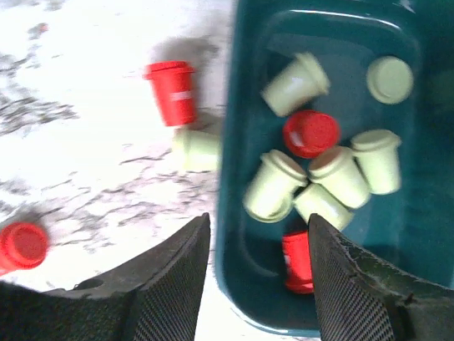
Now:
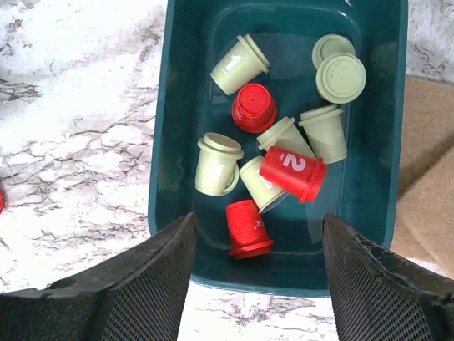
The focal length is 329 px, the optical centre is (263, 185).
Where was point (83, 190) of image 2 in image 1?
[139, 224]
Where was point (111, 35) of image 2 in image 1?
[160, 45]
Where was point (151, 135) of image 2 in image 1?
[214, 161]
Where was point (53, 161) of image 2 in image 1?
[101, 193]
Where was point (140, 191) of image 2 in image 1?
hidden
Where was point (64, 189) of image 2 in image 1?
[117, 223]
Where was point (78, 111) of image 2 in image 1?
[125, 135]
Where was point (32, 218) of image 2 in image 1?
[82, 257]
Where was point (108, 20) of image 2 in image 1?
[154, 26]
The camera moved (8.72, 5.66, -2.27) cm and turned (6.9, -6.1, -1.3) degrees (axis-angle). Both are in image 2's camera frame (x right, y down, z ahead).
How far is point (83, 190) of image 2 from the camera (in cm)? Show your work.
Match in image 1: (139, 224)
Lens distortion: small
With the camera's turn undone = (139, 224) rotated by (-6.9, 6.1, 1.3) degrees = (174, 261)
Disparity in x = 174 − 83 = 91 px
Pixels from centre = 174 − 263 = -89 px
Depth = (focal length × move right − pixels from centre × move ahead) ÷ disparity = (329 × 8.72 − (-89) × (-2.27)) ÷ 91 = (2868.88 − 202.03) ÷ 91 = 2666.85 ÷ 91 = 29.3 cm
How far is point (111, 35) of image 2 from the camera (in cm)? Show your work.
Match in image 1: (160, 45)
Lens distortion: small
With the camera's turn undone = (160, 45) rotated by (-6.9, 6.1, 1.3) degrees = (203, 91)
Disparity in x = 203 − 111 = 92 px
Pixels from centre = 203 − 263 = -60 px
Depth = (focal length × move right − pixels from centre × move ahead) ÷ disparity = (329 × 8.72 − (-60) × (-2.27)) ÷ 92 = (2868.88 − 136.2) ÷ 92 = 2732.68 ÷ 92 = 29.7 cm
